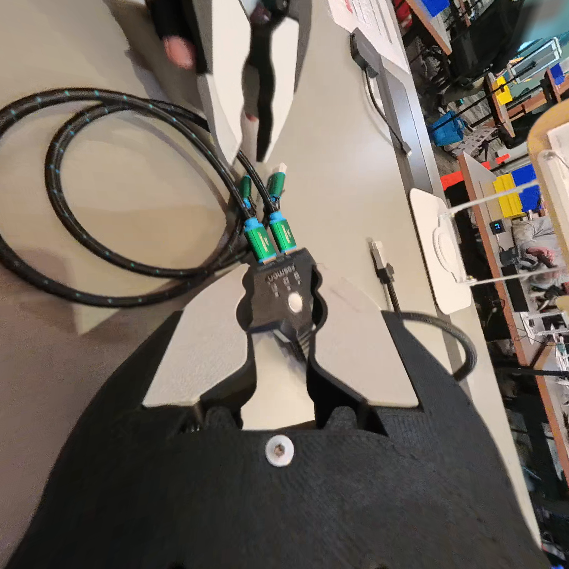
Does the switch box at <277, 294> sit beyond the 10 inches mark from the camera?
No
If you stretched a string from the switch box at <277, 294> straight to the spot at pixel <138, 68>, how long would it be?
Estimated: 7.8 inches.
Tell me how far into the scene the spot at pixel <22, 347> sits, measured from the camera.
Maybe 4.6 inches.
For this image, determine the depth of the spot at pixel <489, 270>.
Around 54.7 inches.
